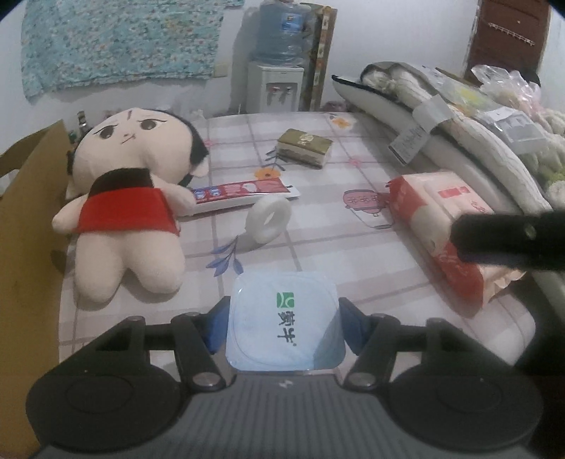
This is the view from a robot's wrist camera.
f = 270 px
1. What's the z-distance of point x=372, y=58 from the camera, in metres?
About 1.592 metres.
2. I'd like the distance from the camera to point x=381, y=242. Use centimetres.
Roughly 28.5 centimetres.
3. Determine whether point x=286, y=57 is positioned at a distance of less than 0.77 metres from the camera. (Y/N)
N.
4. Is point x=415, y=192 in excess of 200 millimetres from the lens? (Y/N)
Y.
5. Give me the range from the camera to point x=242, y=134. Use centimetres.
I'd say 42.7 centimetres.
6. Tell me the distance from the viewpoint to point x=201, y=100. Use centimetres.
150.5 centimetres, roughly.
